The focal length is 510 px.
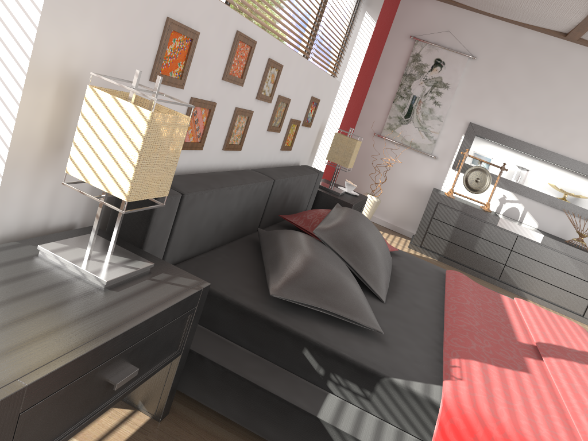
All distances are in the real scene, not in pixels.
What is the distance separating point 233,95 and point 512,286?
3717 mm

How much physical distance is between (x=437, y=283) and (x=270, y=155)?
1.18 meters

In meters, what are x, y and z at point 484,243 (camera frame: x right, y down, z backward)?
(1.81, 0.22, -4.83)

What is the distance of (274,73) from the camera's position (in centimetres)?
249

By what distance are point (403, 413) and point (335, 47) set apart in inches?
146

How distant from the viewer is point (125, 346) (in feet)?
3.54

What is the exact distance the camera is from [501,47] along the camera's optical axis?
16.7 feet

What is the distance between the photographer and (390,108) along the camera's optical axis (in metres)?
5.47

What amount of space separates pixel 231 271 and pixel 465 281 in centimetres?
158

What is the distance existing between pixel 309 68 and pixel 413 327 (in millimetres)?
1676

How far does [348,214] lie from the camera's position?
2491mm

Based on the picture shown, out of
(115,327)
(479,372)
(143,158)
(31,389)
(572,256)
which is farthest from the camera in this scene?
(572,256)

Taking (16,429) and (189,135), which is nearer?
(16,429)

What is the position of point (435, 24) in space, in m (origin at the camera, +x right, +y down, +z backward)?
(1.46, -2.02, -5.24)

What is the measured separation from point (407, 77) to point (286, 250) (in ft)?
13.1

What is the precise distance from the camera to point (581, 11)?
3893 mm

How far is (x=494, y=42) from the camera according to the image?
5.11 meters

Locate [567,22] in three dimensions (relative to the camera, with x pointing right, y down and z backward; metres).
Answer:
(2.29, -1.66, -4.27)

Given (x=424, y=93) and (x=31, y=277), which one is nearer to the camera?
(x=31, y=277)

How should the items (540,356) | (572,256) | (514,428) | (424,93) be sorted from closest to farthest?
(514,428) < (540,356) < (572,256) < (424,93)

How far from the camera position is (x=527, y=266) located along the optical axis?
474 centimetres

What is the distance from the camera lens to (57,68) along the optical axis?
120 centimetres

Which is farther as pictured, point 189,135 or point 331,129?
point 331,129
